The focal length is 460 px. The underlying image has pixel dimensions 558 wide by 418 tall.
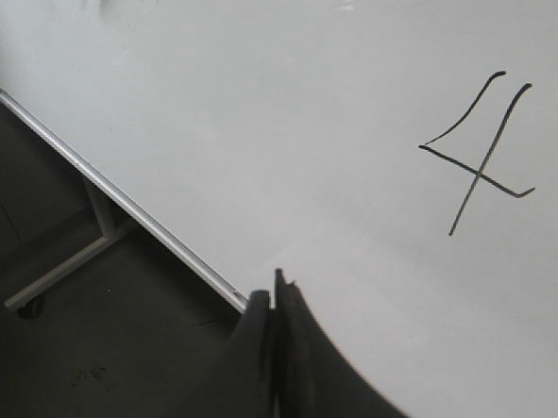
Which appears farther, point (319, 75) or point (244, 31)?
point (244, 31)

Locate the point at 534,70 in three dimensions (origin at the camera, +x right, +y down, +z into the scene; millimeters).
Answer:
(175, -95, 322)

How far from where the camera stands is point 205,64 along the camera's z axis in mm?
474

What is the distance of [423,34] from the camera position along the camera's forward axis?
1.170 ft

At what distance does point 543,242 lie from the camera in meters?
0.34

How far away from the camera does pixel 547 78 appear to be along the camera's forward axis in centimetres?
31.9

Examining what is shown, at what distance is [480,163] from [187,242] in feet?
1.03

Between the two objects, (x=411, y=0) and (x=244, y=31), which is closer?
(x=411, y=0)

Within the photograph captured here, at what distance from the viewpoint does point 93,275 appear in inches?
51.99

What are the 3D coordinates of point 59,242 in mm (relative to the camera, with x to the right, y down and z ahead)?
(-620, 95, 1309)

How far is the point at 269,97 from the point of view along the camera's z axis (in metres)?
0.44

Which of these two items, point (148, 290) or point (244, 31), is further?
point (148, 290)

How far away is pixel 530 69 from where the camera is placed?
12.74 inches

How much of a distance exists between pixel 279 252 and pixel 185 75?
0.694ft

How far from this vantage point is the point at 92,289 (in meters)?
1.29

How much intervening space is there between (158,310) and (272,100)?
96.9 centimetres

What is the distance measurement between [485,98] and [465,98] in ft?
0.05

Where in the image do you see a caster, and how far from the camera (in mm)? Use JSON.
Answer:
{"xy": [32, 308], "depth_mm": 1232}
